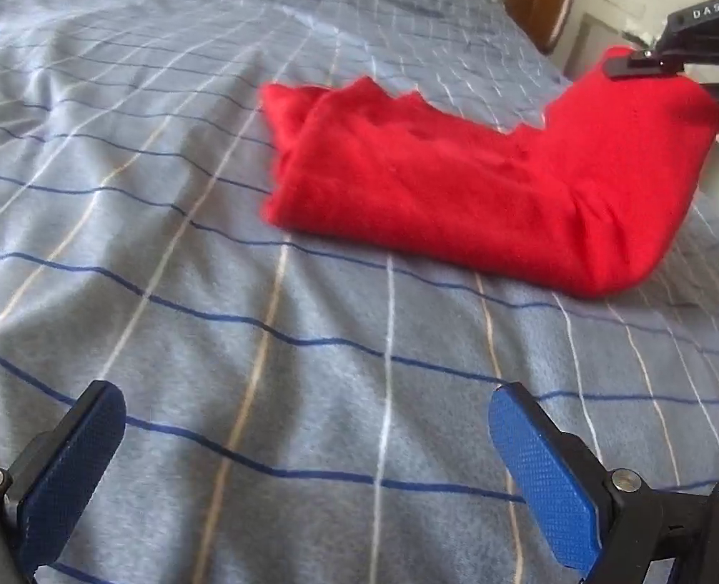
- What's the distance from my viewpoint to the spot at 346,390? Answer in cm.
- That's 14.9 centimetres.
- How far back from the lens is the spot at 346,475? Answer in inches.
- The depth is 5.0 inches.
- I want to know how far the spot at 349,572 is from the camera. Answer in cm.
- I'd estimate 10.7 centimetres.
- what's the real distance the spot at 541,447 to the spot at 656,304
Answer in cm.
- Roughly 24.8 centimetres.
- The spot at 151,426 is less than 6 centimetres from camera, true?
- No
